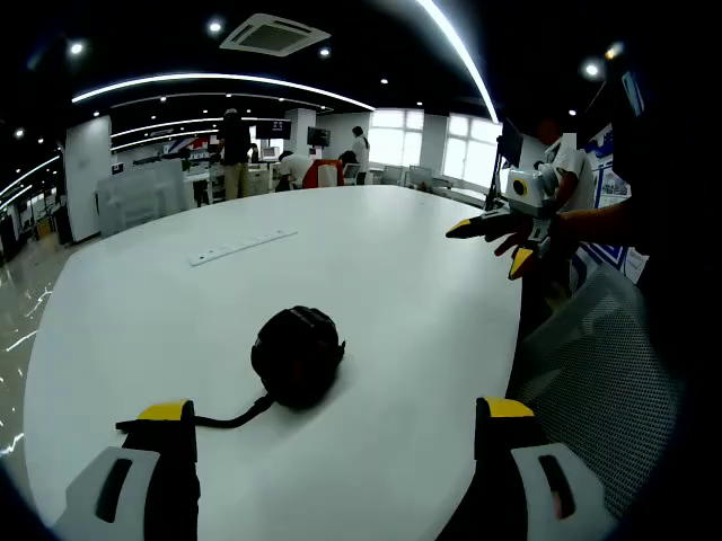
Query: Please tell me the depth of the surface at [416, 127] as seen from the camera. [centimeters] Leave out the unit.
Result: 523.4
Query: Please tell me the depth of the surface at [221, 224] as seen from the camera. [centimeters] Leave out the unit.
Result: 68.1
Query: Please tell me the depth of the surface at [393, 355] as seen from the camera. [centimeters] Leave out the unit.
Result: 28.9
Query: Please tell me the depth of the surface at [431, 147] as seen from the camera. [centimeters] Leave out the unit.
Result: 518.7
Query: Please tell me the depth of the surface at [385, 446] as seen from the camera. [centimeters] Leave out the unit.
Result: 18.5
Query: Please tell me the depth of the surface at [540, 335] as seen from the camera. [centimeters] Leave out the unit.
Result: 29.4
